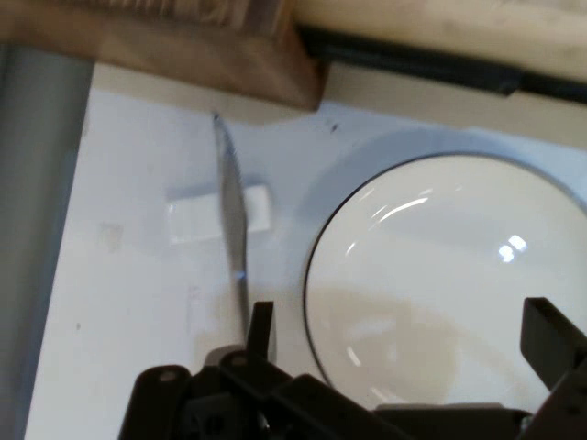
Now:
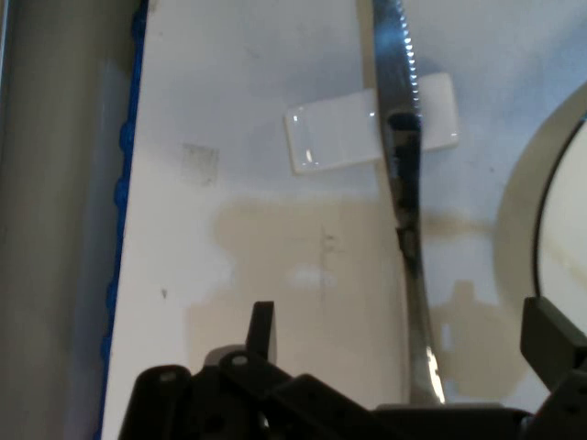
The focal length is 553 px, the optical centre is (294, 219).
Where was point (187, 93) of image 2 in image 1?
[105, 189]
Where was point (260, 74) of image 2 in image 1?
[154, 179]
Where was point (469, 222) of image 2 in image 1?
[280, 280]
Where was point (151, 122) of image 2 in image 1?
[79, 207]
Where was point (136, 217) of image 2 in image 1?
[63, 272]
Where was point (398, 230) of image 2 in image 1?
[237, 284]
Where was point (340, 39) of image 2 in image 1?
[205, 160]
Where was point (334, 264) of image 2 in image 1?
[195, 307]
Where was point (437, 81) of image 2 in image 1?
[258, 189]
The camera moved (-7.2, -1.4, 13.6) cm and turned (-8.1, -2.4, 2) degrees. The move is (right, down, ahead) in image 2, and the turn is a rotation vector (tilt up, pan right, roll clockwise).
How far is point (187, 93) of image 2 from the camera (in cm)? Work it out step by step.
Match in image 1: (105, 189)
Lens distortion: small
With the camera's turn undone = (105, 189) rotated by (8.1, 2.4, -2) degrees = (125, 117)
Parallax in x = 125 - 187 = -62 px
Pixels from centre = 125 - 294 = -169 px
Depth = (focal length * move right - pixels from centre * move ahead) / parallax = (553 * (-7.2) - (-169) * 13.6) / (-62) = (-3981.6 - (-2298.4)) / (-62) = -1683.2 / (-62) = 27.1 cm
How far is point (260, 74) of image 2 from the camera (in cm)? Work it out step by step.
Match in image 1: (154, 179)
Lens distortion: small
With the camera's turn undone = (154, 179) rotated by (8.1, 2.4, -2) degrees = (173, 104)
Parallax in x = 173 - 260 = -87 px
Pixels from centre = 173 - 294 = -121 px
Depth = (focal length * move right - pixels from centre * move ahead) / parallax = (553 * (-7.2) - (-121) * 13.6) / (-87) = (-3981.6 - (-1645.6)) / (-87) = -2336 / (-87) = 26.9 cm
